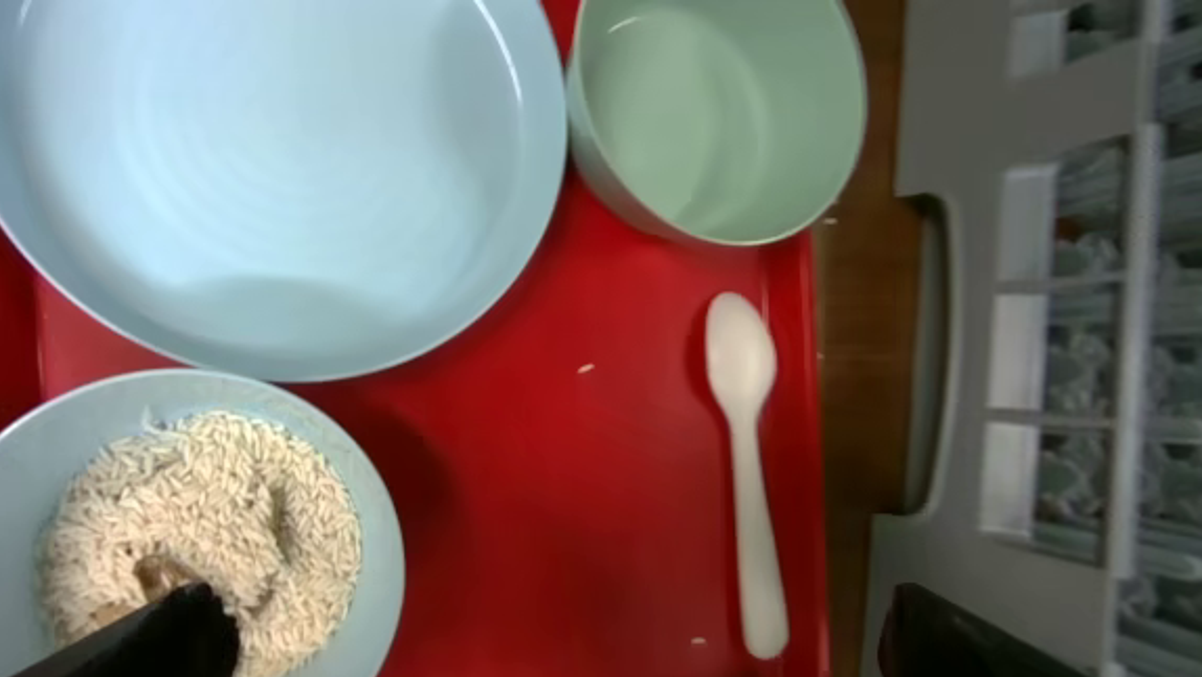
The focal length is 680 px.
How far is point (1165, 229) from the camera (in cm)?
24.1
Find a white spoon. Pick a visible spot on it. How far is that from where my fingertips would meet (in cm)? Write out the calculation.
Where the fingertips would meet: at (551, 620), depth: about 9.5 cm
White spoon: at (740, 348), depth: about 28.8 cm
Ahead = object depth - fingertip depth = 28.8 - 9.5 = 19.3 cm
Right of the fingertips: about 7.8 cm
Down from the fingertips: about -4.7 cm
Straight-line distance = sqrt(ahead^2 + right^2 + down^2) = sqrt(19.3^2 + 7.8^2 + (-4.7)^2) = 21.3 cm
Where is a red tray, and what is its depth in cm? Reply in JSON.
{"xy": [549, 460], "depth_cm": 26.7}
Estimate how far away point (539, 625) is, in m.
0.27
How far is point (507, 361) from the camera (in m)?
0.26
